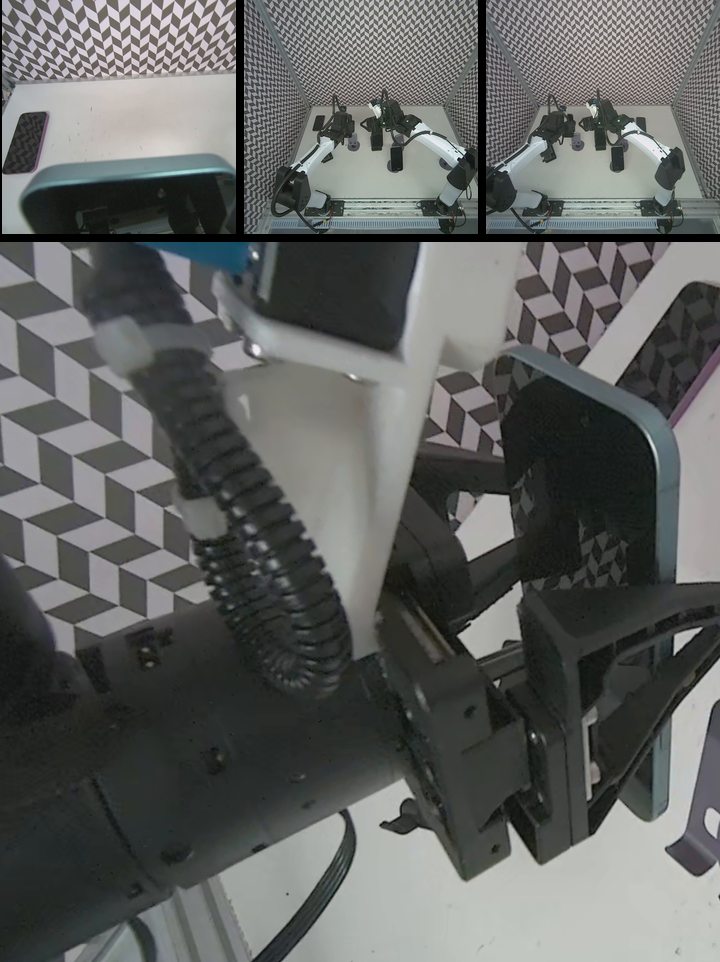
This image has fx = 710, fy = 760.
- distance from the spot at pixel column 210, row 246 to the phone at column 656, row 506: 9.6 cm
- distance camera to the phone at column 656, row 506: 15.0 cm
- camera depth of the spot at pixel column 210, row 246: 13.3 cm
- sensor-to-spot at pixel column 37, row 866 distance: 15.7 cm
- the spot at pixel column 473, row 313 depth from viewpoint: 14.1 cm
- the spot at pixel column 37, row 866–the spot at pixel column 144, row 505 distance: 45.1 cm
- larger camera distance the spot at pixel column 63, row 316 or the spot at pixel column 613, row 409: the spot at pixel column 63, row 316
